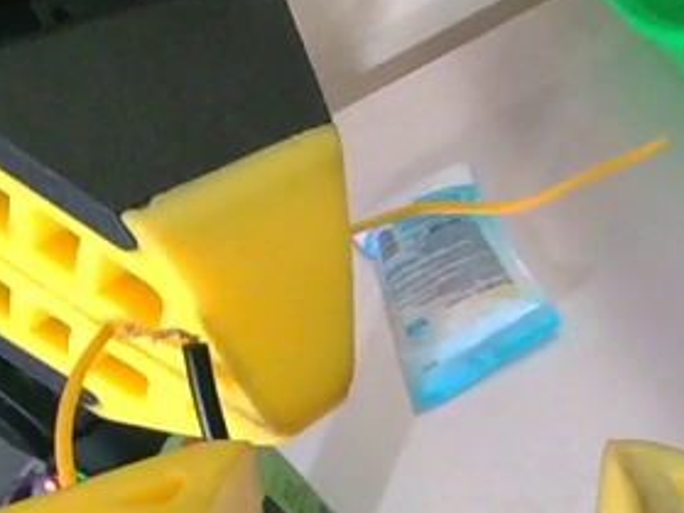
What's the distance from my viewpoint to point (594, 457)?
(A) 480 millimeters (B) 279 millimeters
A
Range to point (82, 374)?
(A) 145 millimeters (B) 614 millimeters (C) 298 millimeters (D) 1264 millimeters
A
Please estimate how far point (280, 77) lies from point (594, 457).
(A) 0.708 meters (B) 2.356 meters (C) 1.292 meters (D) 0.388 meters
D
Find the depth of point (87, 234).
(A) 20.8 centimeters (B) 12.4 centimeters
B
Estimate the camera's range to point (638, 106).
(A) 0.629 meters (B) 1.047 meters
A
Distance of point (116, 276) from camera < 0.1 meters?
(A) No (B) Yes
A
